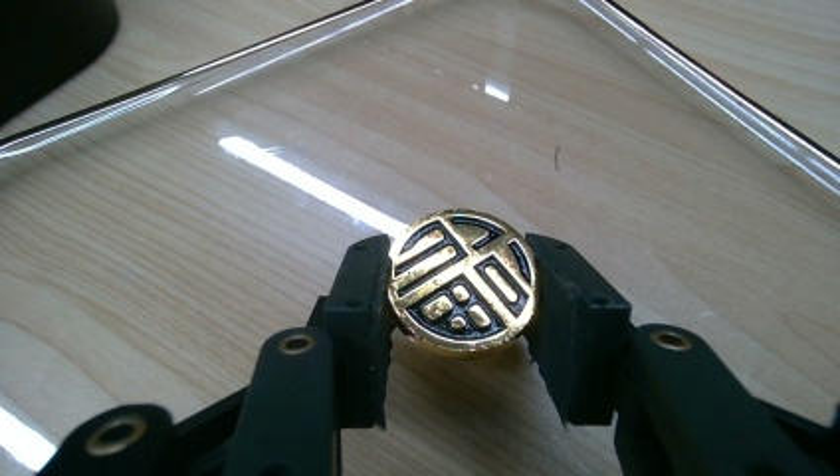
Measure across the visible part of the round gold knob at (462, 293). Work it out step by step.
Physical size ≈ 3.0 cm
Endpoints: (462, 211), (462, 354)
Size in the image = 354 - 211 = 143 px
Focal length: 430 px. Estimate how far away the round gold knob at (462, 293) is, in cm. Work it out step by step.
Depth = focal length × physical size / size in the image = 430 × 3.0 / 143 = 9.0 cm
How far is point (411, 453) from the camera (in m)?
0.102
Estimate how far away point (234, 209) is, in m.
0.136
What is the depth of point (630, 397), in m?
0.067
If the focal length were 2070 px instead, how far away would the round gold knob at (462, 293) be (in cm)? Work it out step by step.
Depth = focal length × physical size / size in the image = 2070 × 3.0 / 143 = 43.4 cm
